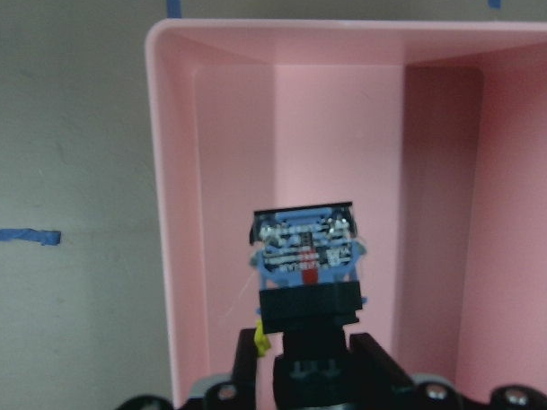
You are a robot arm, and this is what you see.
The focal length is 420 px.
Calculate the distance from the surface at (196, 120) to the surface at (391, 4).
17.1 cm.
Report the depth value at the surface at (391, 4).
31.3 cm.
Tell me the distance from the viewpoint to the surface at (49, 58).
30.4 cm.
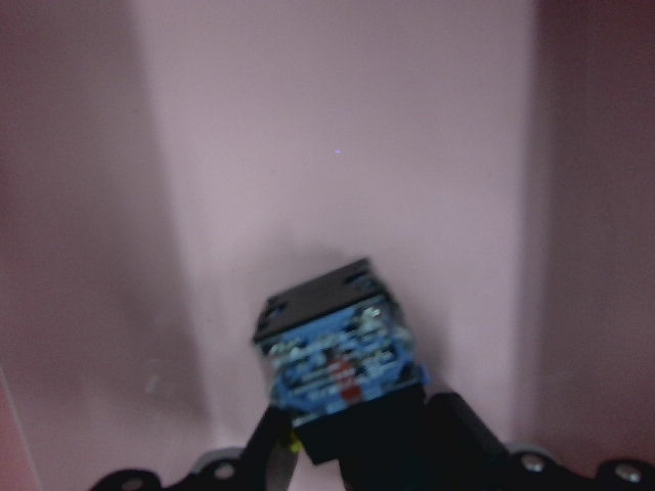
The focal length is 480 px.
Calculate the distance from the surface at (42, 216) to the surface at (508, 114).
12.6 cm.
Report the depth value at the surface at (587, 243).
13.2 cm.
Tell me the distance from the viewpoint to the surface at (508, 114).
12.2 cm.
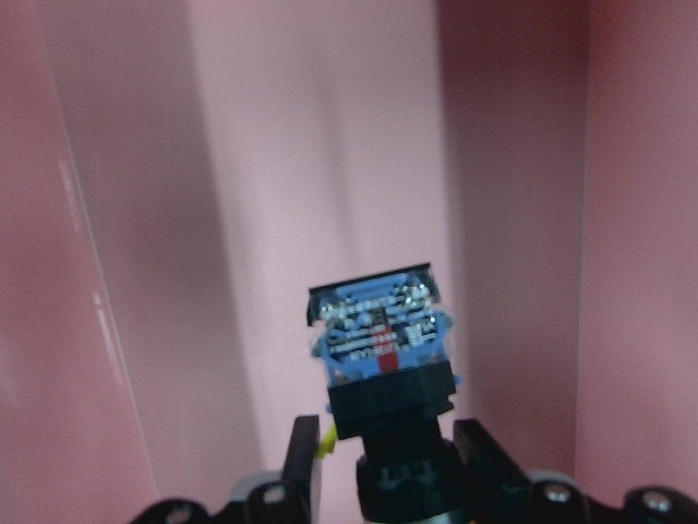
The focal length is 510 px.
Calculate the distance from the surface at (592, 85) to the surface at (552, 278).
9.2 cm.
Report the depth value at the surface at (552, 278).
25.6 cm.
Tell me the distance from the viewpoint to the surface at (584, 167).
24.1 cm.
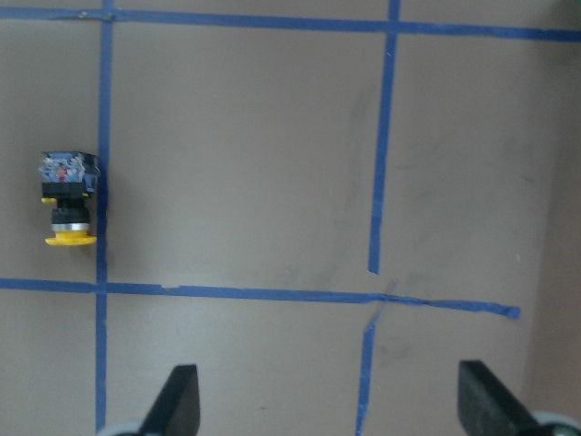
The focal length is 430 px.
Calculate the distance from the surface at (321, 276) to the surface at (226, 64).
20.5 cm.
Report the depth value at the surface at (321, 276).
39.0 cm.
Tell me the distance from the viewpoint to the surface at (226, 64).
37.2 cm.
